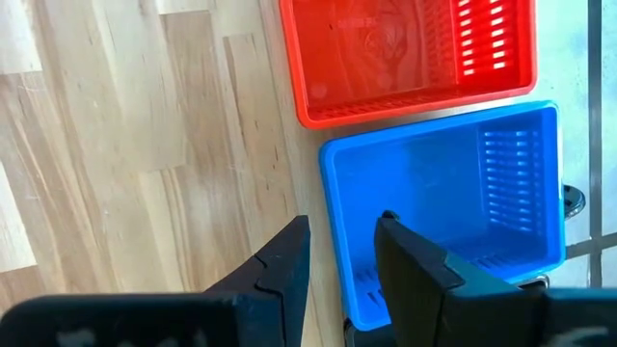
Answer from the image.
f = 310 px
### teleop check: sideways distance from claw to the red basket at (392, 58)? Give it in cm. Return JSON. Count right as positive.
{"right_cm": 6.1}

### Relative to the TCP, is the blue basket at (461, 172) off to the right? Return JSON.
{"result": true}

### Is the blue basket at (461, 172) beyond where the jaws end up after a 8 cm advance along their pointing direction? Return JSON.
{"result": true}

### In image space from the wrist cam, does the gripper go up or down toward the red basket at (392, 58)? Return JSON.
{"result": "up"}

